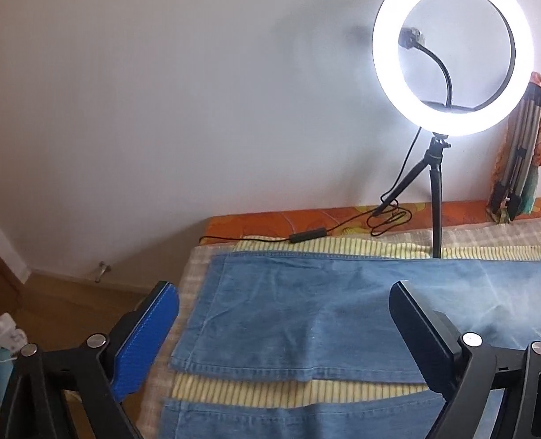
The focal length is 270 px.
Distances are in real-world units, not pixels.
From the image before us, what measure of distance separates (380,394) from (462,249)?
0.300 m

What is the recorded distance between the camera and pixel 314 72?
385 millimetres

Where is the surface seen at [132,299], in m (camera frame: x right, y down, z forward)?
(-0.487, 0.286, 0.847)

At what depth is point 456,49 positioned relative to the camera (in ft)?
1.019

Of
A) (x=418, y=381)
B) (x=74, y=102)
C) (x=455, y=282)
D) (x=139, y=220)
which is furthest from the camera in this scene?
(x=139, y=220)

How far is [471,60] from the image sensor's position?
31.6 cm

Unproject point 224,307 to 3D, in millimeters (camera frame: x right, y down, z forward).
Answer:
(-72, 137, 404)

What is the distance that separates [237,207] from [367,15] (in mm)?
447

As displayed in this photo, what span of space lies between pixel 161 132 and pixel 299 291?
0.381 metres

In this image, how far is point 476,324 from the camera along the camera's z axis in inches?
10.66

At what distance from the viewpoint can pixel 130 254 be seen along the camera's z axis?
0.739m

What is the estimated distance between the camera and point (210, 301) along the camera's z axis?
416 mm

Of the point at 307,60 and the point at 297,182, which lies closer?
the point at 307,60

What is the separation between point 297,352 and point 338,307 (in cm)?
8.0

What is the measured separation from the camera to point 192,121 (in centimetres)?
45.9

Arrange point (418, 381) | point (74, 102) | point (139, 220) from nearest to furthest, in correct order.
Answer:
1. point (418, 381)
2. point (74, 102)
3. point (139, 220)

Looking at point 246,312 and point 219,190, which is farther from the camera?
point 219,190

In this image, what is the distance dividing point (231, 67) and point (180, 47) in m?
0.097

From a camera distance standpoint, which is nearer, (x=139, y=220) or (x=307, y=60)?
(x=307, y=60)

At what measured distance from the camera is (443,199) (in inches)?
20.30

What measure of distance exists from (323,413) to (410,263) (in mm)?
275

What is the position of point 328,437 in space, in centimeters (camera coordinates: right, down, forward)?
(6.0, 24.4, 22.6)

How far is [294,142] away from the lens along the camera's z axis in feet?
1.550
